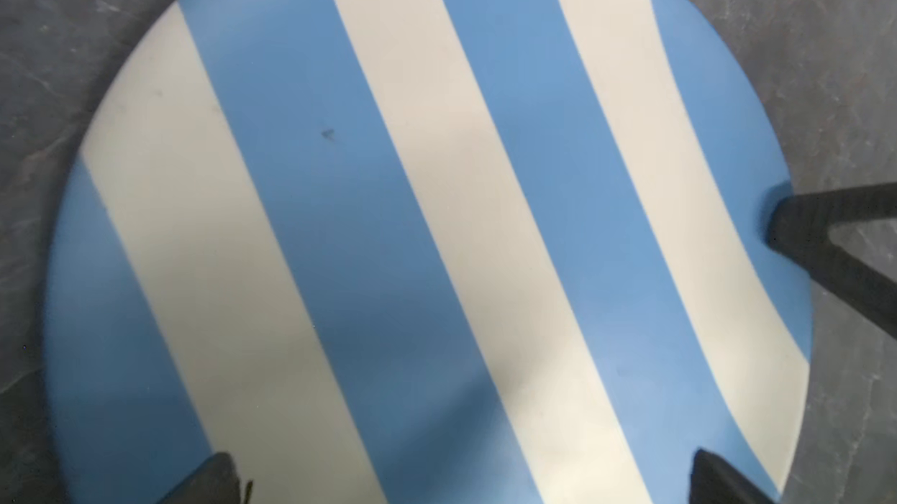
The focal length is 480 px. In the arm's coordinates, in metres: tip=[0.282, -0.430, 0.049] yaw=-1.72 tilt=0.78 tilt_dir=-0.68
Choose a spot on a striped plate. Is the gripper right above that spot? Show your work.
Striped plate: at (416, 271)
Where the gripper would land: (411, 442)
Gap right in the image ≈ 0.000 m
Gap up in the image ≈ 0.038 m
Image right, in the arm's axes = (cos(yaw), sin(yaw)) = (cos(-1.72), sin(-1.72)) = (-0.149, -0.989)
Image up, in the arm's axes = (-sin(yaw), cos(yaw)) = (0.989, -0.149)
Move = gap right * image right + gap up * image up = 0.000 * (-0.149, -0.989) + 0.038 * (0.989, -0.149) = (0.038, -0.006) m
Goal = tip + move = (0.282, -0.430) + (0.038, -0.006) = (0.320, -0.436) m
Distance to move = sqrt(0.038^2 + (-0.006)^2) = 0.038 m
Lined up (within 0.02 m)? 0.038 >= 0.02, so no
